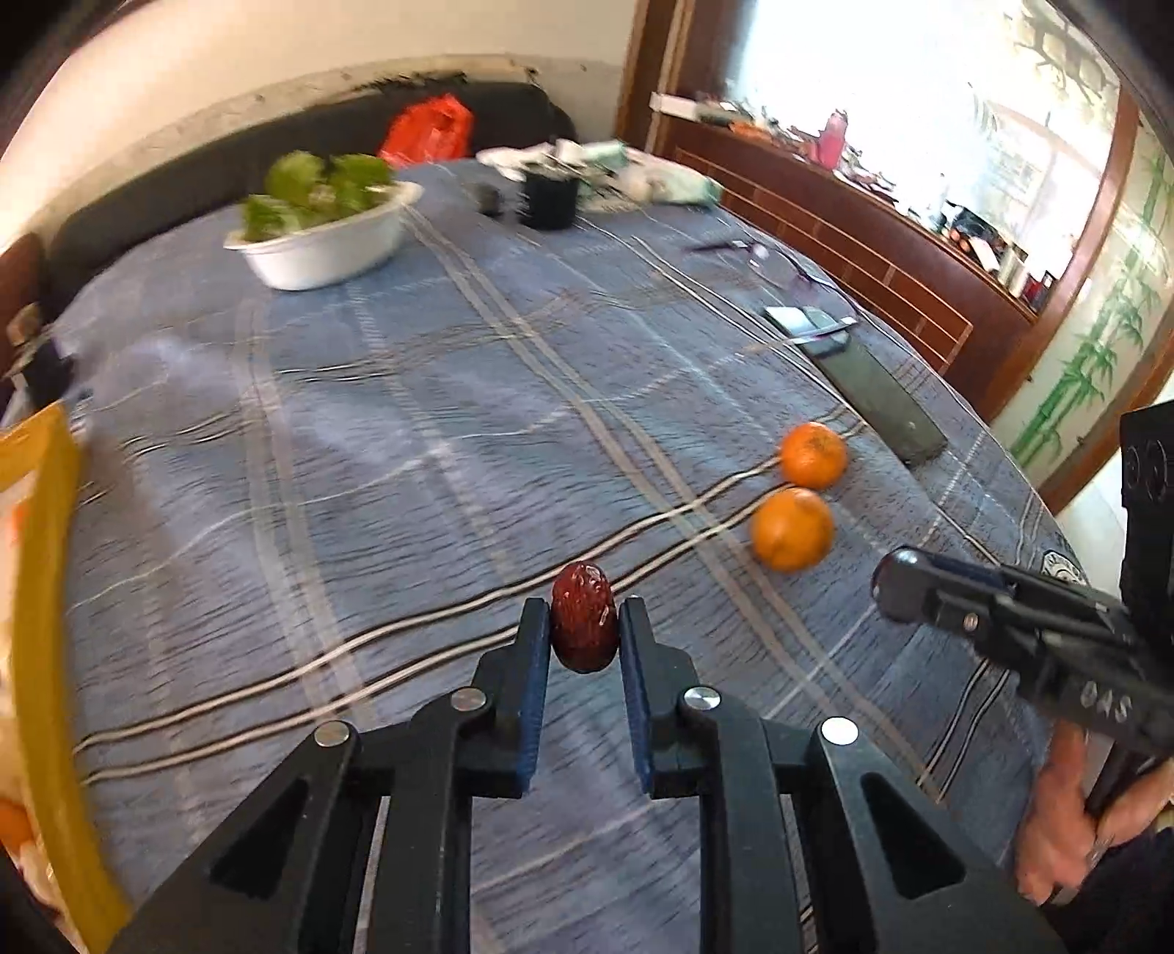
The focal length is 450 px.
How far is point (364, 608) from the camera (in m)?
0.142
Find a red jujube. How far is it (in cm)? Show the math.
Location: (582, 616)
Opposite edges: (577, 562), (587, 674)
Size in pixels = sqrt((587 - 577)^2 + (674 - 562)^2) = 112 px
Real size: about 3.1 cm
Depth = focal length * real size / size in pixels = 450 * 3.1 / 112 = 12.5 cm
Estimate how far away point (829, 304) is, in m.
0.322
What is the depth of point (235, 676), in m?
0.117
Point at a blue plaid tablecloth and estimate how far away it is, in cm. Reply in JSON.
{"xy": [412, 439], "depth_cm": 18.9}
